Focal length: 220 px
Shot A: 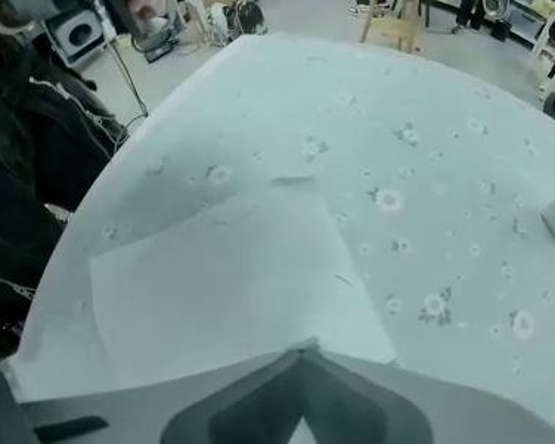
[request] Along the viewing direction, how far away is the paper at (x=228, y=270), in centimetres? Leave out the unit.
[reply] 16.5
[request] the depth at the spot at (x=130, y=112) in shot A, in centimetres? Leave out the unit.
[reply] 172.1
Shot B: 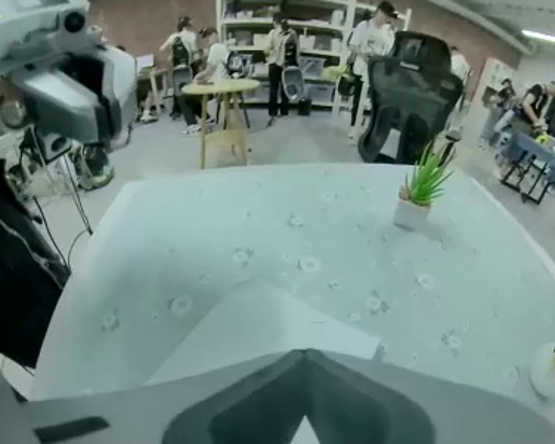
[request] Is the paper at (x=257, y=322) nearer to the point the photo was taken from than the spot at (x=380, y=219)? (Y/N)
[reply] Y
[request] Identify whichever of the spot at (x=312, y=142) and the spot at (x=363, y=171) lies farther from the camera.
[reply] spot at (x=312, y=142)
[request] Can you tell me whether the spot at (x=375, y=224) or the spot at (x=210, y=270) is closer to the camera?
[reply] spot at (x=210, y=270)
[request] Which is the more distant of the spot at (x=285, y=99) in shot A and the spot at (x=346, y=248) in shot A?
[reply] spot at (x=285, y=99) in shot A
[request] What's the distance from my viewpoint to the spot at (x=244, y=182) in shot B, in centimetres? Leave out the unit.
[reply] 39.5
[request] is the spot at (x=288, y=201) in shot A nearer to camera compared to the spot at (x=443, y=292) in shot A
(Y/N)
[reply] N
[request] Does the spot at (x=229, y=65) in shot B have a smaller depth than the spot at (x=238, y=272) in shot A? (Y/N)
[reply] N
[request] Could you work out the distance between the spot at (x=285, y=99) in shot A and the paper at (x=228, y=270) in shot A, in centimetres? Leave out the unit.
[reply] 19.0
